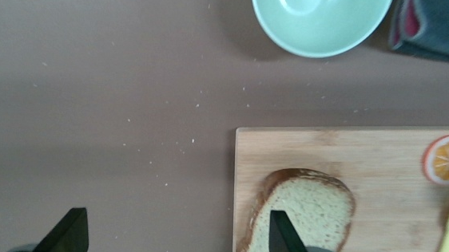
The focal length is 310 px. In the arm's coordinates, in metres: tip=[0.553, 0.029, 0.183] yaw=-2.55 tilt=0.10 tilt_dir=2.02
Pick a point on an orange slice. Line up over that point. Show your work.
Orange slice: pixel (441, 159)
Going straight down, the gripper lands at: (192, 124)
Gap right in the picture ≈ 0.271 m
Gap up in the picture ≈ -0.038 m
Picture right, in the arm's axes = (cos(yaw), sin(yaw)) = (cos(-2.55), sin(-2.55)) = (-0.830, -0.558)
Picture up, in the arm's axes = (-sin(yaw), cos(yaw)) = (0.558, -0.830)
Move = gap right × picture right + gap up × picture up = 0.271 × (-0.830, -0.558) + (-0.038) × (0.558, -0.830) = (-0.246, -0.120) m
Target = tip + move = (0.553, 0.029) + (-0.246, -0.120) = (0.307, -0.091) m
Distance to move = √((-0.246)² + (-0.120)²) = 0.274 m
Lined up already (within 0.02 m)? 0.274 ≥ 0.02, so no
